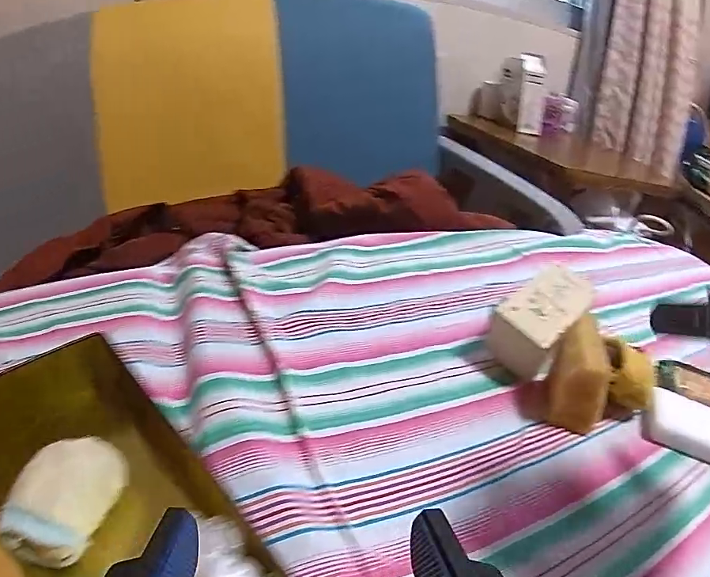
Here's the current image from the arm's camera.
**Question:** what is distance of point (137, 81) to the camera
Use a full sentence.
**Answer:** The z-distance from the camera to point (137, 81) is 33.9 inches.

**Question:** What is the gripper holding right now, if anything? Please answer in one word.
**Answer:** Nothing

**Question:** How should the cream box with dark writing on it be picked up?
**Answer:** Grip it gently by opposite sides

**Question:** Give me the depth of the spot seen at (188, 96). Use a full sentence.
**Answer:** The camera depth at the spot seen at (188, 96) is 35.5 inches.

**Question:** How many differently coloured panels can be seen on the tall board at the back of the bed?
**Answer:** There are three coloured panels.

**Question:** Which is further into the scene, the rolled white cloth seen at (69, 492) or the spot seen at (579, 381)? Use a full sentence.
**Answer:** Seen from the camera, of the rolled white cloth seen at (69, 492) and the spot seen at (579, 381) the further one is the spot seen at (579, 381).

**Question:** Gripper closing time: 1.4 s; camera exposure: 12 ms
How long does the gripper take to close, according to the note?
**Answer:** 1.4 s

